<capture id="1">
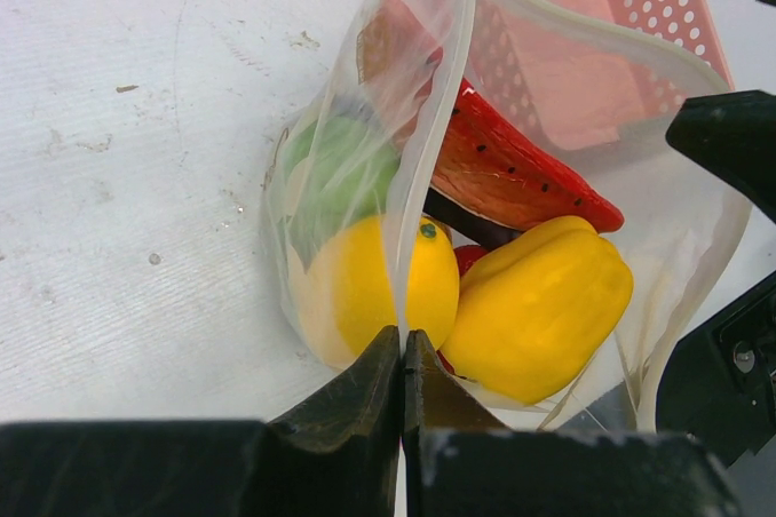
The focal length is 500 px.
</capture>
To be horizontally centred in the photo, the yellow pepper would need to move left.
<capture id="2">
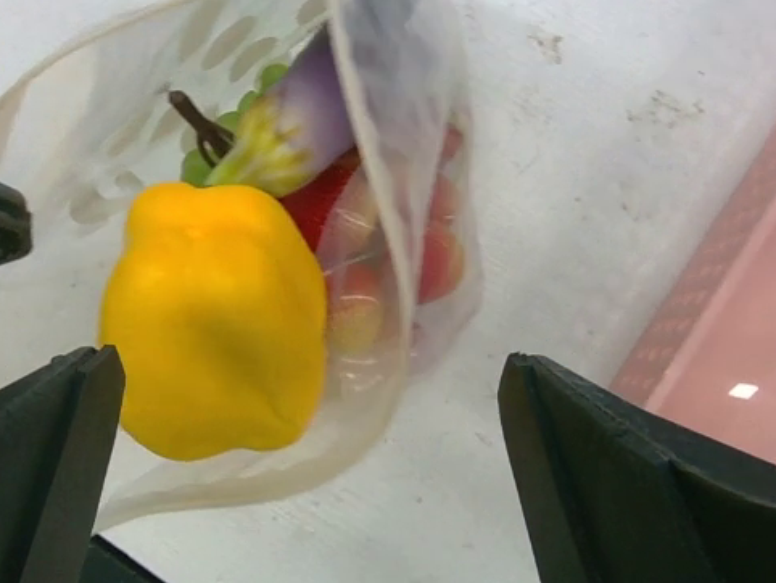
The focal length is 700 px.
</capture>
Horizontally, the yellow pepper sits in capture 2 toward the left.
